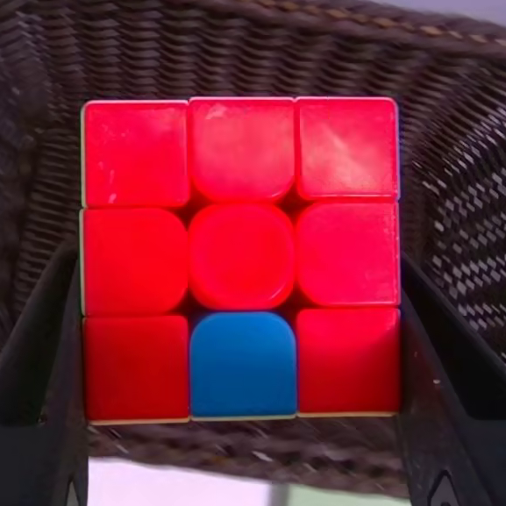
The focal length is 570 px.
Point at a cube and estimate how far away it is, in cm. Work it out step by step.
Location: (241, 153)
Endpoints: (189, 151), (296, 151)
Size in the image = 296 − 189 = 107 px
Actual size ≈ 2.0 cm
Distance from the camera = focal length × actual size / size in the image = 570 × 2.0 / 107 = 10.7 cm
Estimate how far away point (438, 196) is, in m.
0.321
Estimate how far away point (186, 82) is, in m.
0.292
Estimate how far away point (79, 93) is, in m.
0.311
